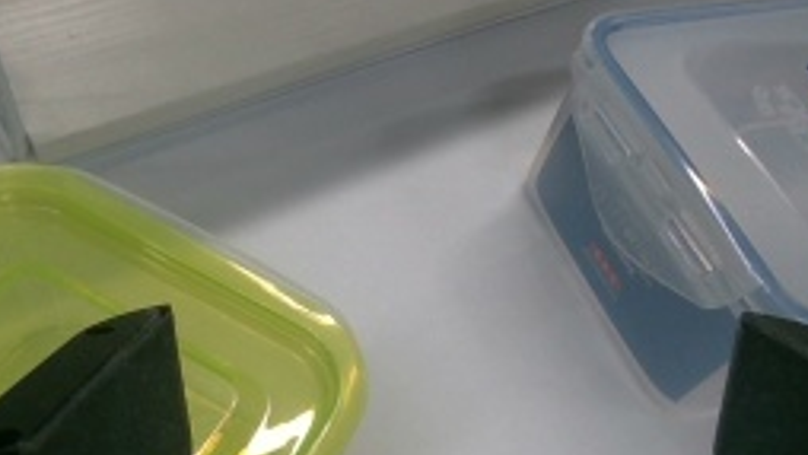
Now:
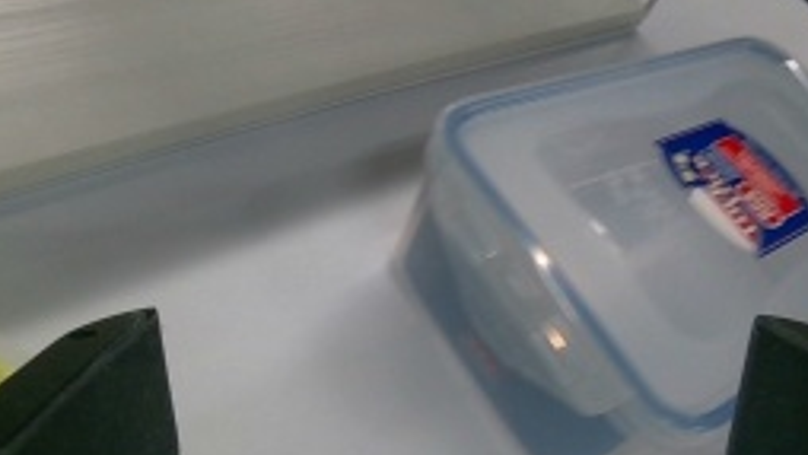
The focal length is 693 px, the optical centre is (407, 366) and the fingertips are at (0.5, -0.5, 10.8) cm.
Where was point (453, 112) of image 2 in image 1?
[601, 23]
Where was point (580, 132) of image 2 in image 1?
[731, 50]
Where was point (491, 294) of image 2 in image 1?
[624, 194]
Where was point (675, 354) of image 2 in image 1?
out of view
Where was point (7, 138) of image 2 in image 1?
[169, 74]
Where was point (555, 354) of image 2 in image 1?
[682, 251]
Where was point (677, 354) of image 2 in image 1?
out of view
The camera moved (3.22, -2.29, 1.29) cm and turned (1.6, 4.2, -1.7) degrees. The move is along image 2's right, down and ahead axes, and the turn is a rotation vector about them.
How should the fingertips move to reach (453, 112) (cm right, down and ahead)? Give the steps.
Same point in image 1: (601, 23)
Lens distortion: small
Without the rotation = (601, 23) rotated by (-1.6, -4.2, 1.7) degrees = (555, 58)
Parallax in x = 555 - 453 = 102 px
Pixels from centre = 555 - 407 = 148 px
Depth = (focal length * move right - pixels from centre * move ahead) / parallax = (693 * 3.22 - 148 * 1.29) / 102 = (2231.46 - 190.92) / 102 = 2040.54 / 102 = 20.0 cm
Right of the camera = (x - centre x) * depth / focal length = (453 - 407) * 20.0 / 693 = 1.3 cm
Down from the camera = (y - centre y) * depth / focal length = (112 - 366) * 20.0 / 693 = -7.3 cm
From the fingertips = (right, down, depth) - fingertips = (1.3, -7.3, 20.0) - (0.5, -0.5, 10.8) = (0.8, -6.8, 9.2) cm
Would closing now pinch that exact spot? no
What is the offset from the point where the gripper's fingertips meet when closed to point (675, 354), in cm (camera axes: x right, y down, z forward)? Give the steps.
Same point in image 1: out of view, so can't triangulate
Estimated depth: about 18.7 cm
Right of the camera = (x - centre x) * depth / focal length = (675 - 407) * 18.7 / 693 = 7.2 cm
Down from the camera = (y - centre y) * depth / focal length = (354 - 366) * 18.7 / 693 = -0.3 cm
From the fingertips = (right, down, depth) - fingertips = (7.2, -0.3, 18.7) - (0.5, -0.5, 10.8) = (6.7, 0.2, 7.9) cm
Would closing now pinch that exact spot? no
